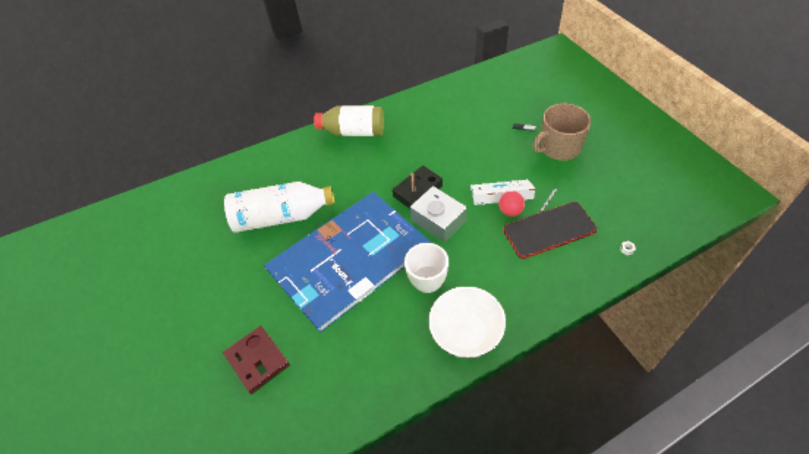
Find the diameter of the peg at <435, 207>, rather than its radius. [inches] ~1.1 in
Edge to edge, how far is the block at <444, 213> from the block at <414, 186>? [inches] ~0.4 in
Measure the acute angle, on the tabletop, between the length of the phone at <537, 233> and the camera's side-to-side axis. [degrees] ~19°
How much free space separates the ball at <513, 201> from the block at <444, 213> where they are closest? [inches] ~2.3 in
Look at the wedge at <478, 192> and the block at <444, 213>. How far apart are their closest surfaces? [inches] ~1.5 in
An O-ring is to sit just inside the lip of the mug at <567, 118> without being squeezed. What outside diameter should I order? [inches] ~3.1 in
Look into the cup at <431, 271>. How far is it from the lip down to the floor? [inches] ~1.9 in
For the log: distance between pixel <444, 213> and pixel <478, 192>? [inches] ~3.2 in
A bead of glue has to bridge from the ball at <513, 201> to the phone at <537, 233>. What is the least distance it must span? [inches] ~0.3 in
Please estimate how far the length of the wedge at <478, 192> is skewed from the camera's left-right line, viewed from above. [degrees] ~4°
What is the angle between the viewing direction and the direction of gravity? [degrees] ~37°
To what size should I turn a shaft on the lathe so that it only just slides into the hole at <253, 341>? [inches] ~0.8 in
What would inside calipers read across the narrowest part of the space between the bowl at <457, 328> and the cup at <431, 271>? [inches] ~0.8 in
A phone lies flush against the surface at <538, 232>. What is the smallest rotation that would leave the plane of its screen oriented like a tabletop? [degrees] ~0°
